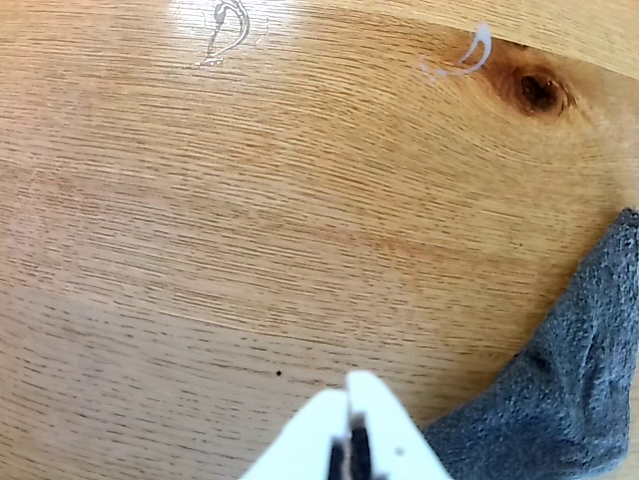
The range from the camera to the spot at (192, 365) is 0.10 m.
